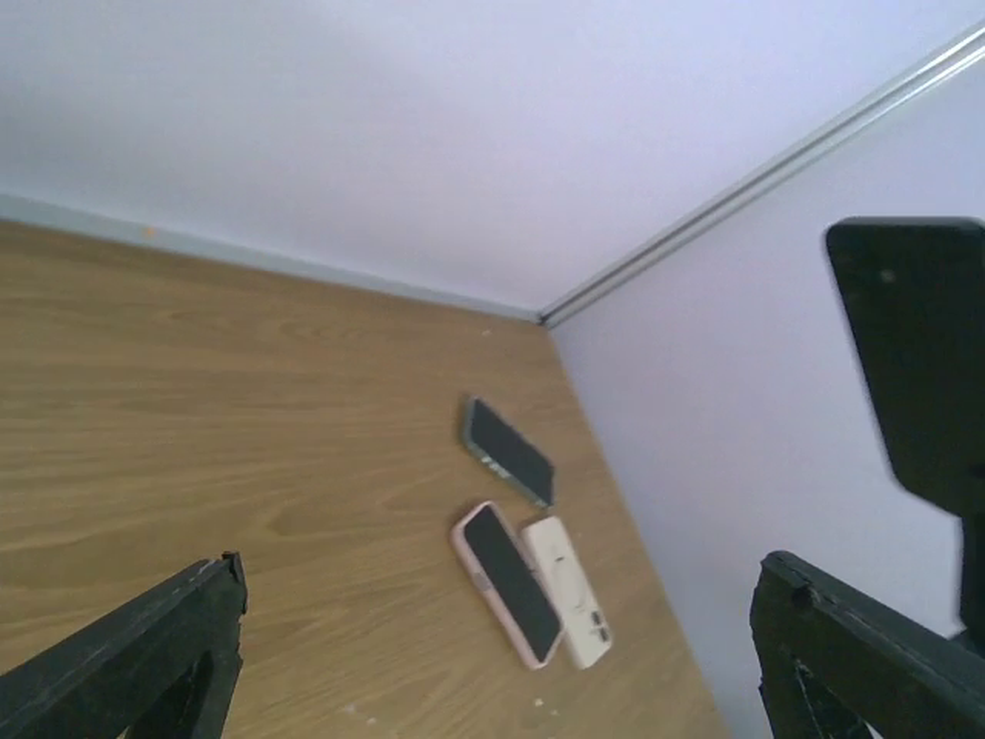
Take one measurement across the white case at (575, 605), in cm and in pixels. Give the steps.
True span: about 15.2 cm
Endpoints: (540, 520), (598, 659)
Apparent span = sqrt((598 - 540)^2 + (659 - 520)^2) = 151 px
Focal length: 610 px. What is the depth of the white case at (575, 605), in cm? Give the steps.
Distance = focal length * true span / apparent span = 610 * 15.2 / 151 = 61.4 cm
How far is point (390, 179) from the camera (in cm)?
53.5
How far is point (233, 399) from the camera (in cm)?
44.7
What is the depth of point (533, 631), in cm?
56.1
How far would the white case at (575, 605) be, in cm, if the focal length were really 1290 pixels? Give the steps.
Distance = focal length * true span / apparent span = 1290 * 15.2 / 151 = 129.9 cm
